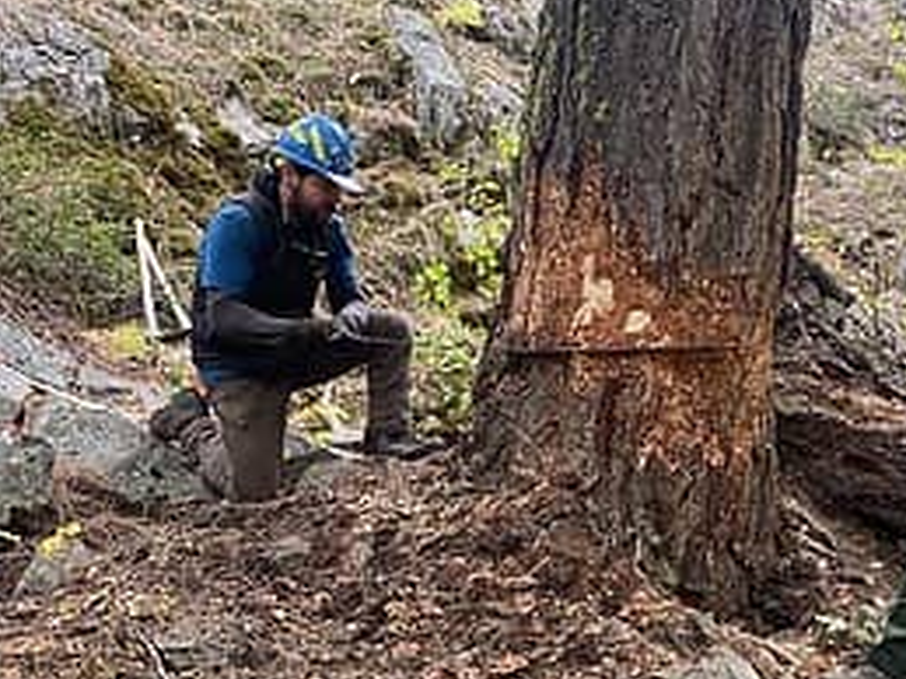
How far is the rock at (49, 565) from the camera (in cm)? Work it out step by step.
Opposite edges: (18, 596), (83, 538)
Physical span ≈ 26.6 cm
Span in the image = sqrt((83 - 18)^2 + (596 - 538)^2) = 87 px
Focal length ≈ 1240 px
Distance = focal length * physical span / span in the image = 1240 * 26.6 / 87 = 379.1 cm
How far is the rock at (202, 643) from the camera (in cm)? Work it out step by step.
Opposite edges: (153, 646), (250, 638)
Physical span ≈ 26.8 cm
Span in the image = sqrt((250 - 153)^2 + (646 - 638)^2) = 97 px
Distance = focal length * physical span / span in the image = 1240 * 26.8 / 97 = 342.6 cm
